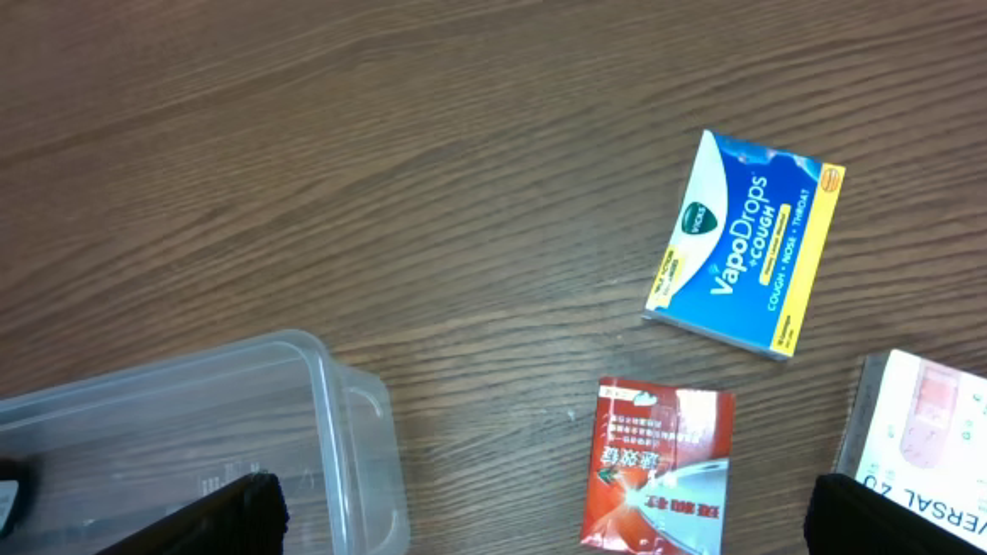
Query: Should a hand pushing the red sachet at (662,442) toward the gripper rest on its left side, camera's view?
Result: No
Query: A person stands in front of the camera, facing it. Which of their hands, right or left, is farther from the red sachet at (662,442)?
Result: Right
